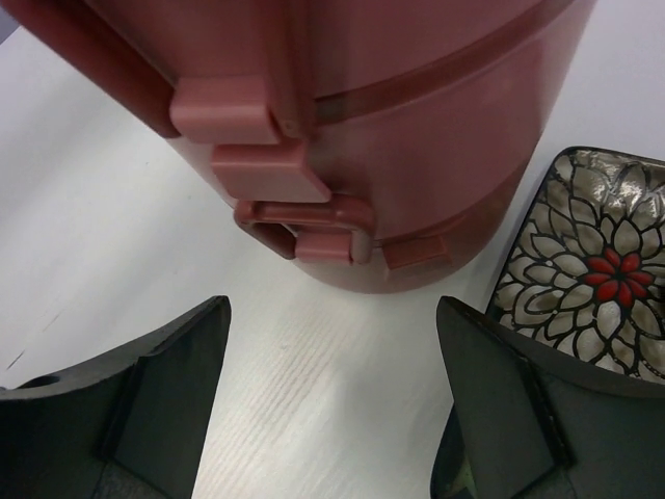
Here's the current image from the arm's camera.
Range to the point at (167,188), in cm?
Somewhere near 28.7 cm.
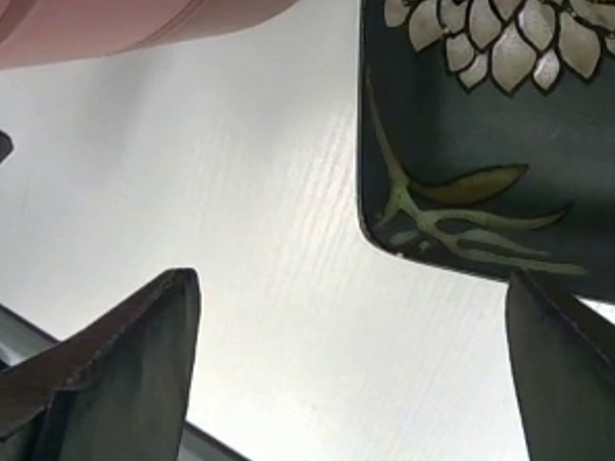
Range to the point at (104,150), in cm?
Somewhere near 38.7 cm.
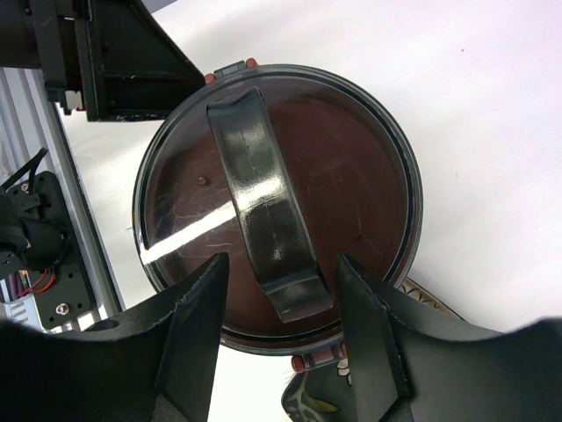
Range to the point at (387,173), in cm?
Somewhere near 15.5 cm.
